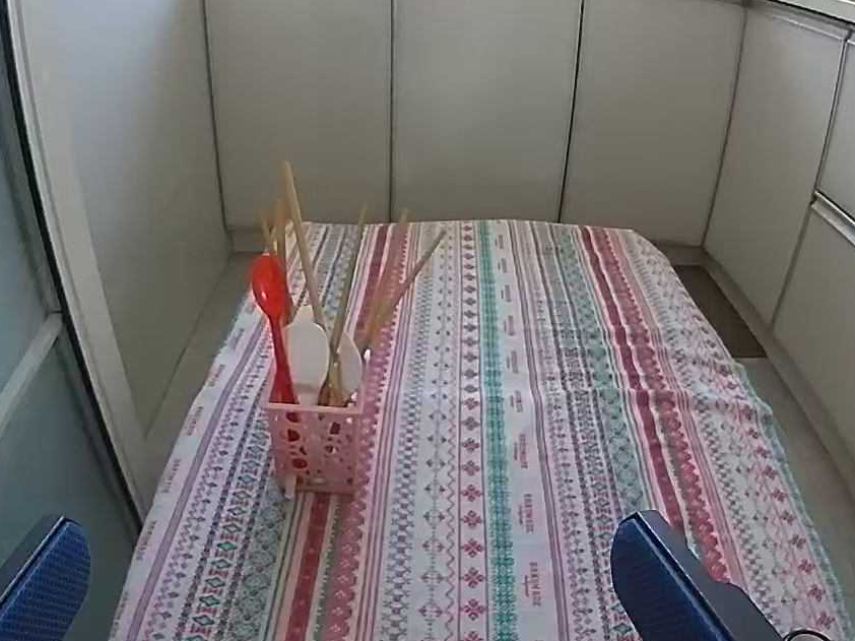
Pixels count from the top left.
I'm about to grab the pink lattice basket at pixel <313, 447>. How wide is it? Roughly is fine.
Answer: The pink lattice basket at pixel <313, 447>: about 7cm.
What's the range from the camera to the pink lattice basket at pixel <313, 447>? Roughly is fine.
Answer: I'd estimate 49cm.
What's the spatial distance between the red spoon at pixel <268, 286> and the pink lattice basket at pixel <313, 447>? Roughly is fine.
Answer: About 13cm apart.
